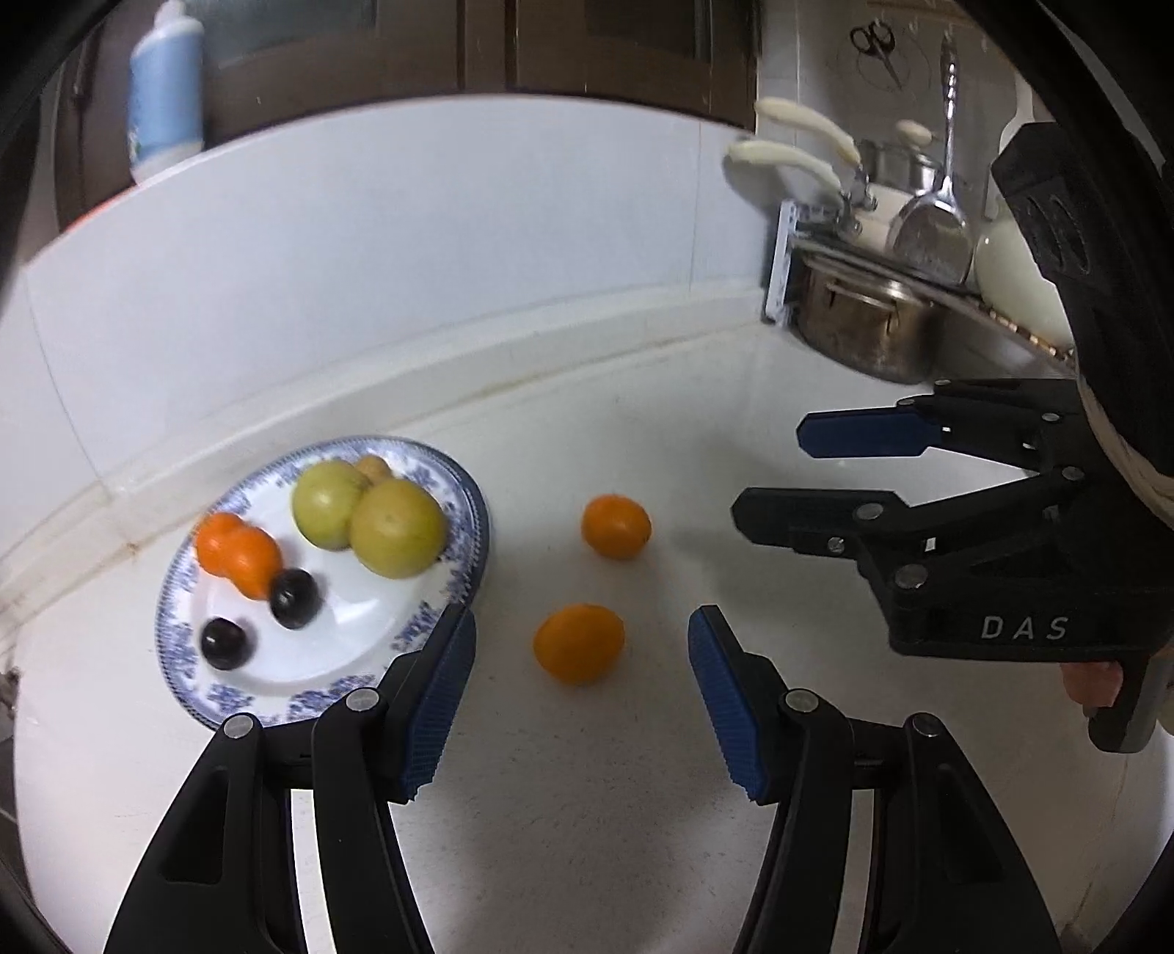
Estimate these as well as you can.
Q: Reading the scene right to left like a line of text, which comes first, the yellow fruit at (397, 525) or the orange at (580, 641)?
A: The orange
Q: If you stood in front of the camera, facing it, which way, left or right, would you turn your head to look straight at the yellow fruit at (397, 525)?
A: Right
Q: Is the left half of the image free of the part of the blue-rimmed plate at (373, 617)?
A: No
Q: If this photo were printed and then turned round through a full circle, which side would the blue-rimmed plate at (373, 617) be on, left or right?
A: Left
